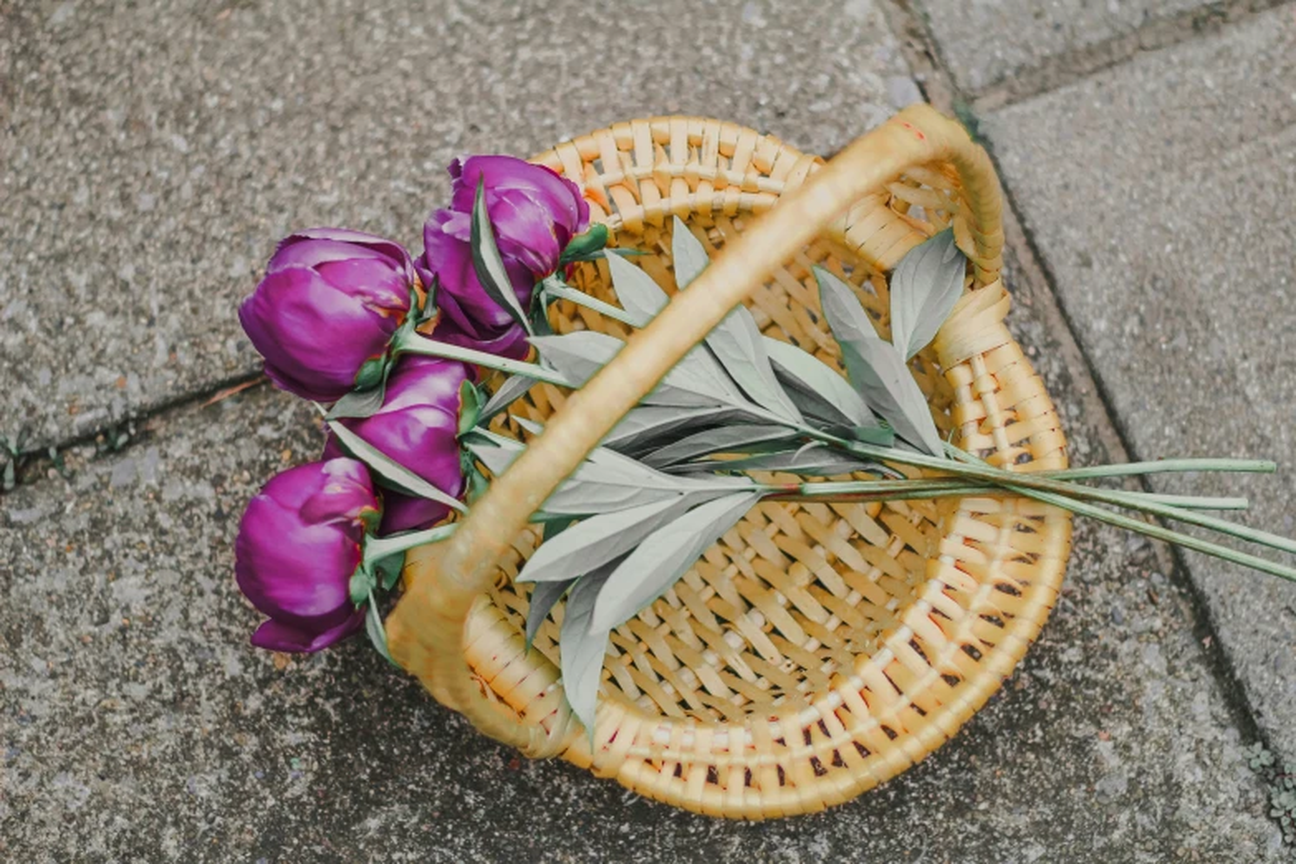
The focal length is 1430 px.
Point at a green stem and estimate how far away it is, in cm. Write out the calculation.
Position in the image: (955, 490)
Endpoints: (770, 487), (1247, 504)
Size in the image = √((1247 − 770)² + (504 − 487)²) = 477 px
Real size ≈ 24.1 cm
Distance = focal length × real size ÷ size in the image = 1430 × 24.1 ÷ 477 = 72.2 cm
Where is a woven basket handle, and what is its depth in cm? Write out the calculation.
Position in the image: (636, 378)
Endpoints: (398, 661), (939, 115)
Size in the image = √((939 − 398)² + (661 − 115)²) = 769 px
Real size ≈ 31.8 cm
Distance = focal length × real size ÷ size in the image = 1430 × 31.8 ÷ 769 = 59.1 cm
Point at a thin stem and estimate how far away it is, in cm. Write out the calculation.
Position in the image: (1166, 467)
Endpoints: (1038, 474), (1275, 464)
Size in the image = √((1275 − 1038)² + (474 − 464)²) = 237 px
Real size ≈ 11.9 cm
Distance = focal length × real size ÷ size in the image = 1430 × 11.9 ÷ 237 = 71.8 cm
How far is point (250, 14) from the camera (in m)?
1.011
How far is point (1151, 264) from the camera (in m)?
0.989
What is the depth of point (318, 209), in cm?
98.2
